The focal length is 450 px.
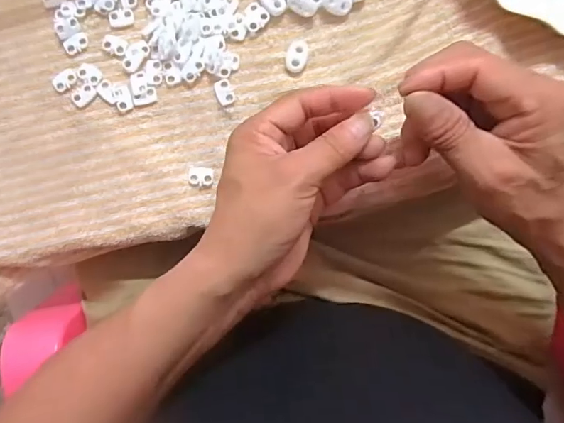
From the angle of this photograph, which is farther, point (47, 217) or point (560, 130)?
point (47, 217)

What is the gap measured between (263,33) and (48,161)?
18.8 cm

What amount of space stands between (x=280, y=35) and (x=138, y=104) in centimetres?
11.8

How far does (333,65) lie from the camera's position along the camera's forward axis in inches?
13.31

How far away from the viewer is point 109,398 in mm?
266

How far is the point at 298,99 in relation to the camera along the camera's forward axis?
275mm

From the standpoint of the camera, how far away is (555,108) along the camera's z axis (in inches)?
9.99

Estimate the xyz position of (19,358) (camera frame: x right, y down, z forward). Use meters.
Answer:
(-0.203, 0.114, 0.327)

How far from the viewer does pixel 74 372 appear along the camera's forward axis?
262 millimetres

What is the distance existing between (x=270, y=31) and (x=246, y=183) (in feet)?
0.465

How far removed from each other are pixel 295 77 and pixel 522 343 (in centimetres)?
26.5

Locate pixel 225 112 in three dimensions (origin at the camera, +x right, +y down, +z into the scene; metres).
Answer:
(-0.044, -0.074, 0.328)

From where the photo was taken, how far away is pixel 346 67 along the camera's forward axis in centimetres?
33.9

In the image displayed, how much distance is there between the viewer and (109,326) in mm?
268

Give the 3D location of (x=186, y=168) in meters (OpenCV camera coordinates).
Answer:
(-0.073, -0.033, 0.326)

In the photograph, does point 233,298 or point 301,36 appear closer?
point 233,298

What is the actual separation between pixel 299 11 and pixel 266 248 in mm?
183

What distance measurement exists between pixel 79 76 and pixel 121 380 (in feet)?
0.704

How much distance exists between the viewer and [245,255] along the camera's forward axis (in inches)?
9.92

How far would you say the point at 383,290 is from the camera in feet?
1.374

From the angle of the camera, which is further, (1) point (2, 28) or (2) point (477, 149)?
(1) point (2, 28)
